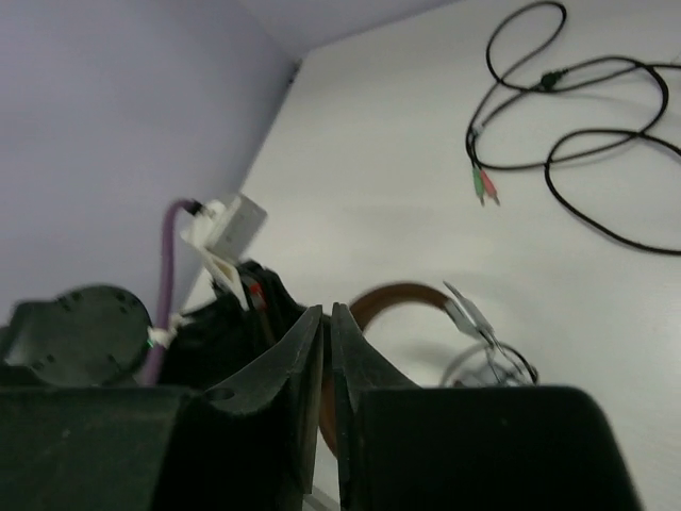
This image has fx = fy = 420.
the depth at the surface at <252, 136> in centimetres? 88.9
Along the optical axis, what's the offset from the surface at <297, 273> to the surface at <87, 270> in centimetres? 10.1
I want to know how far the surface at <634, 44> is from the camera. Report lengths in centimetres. 42.3
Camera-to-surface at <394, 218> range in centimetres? 52.8
